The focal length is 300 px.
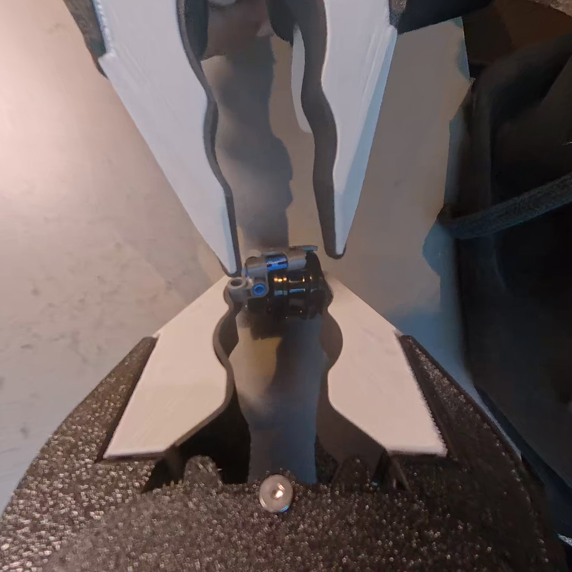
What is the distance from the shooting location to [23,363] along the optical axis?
0.128m

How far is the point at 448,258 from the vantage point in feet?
0.608

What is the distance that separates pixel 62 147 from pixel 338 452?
185mm

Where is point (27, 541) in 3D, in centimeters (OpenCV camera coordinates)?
(-4.3, 4.2, 4.6)

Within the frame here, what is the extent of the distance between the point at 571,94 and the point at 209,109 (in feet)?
0.597

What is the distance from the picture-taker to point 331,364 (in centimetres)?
15.6

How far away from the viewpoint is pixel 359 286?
17.0 centimetres

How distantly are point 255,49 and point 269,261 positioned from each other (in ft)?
0.499

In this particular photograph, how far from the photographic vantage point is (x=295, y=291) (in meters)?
0.119

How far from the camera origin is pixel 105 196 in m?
0.152

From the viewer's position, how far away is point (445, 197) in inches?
7.66

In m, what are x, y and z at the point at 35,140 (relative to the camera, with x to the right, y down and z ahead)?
(-0.123, -0.071, 0.150)

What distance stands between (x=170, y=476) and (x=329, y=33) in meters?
0.114

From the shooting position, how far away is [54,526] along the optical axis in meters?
0.048

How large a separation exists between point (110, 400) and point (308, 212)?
0.136 m

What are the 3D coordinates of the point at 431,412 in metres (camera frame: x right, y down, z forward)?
(0.035, 0.030, 0.069)

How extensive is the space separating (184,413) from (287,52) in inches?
8.43

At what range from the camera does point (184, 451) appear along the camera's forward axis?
0.061 metres
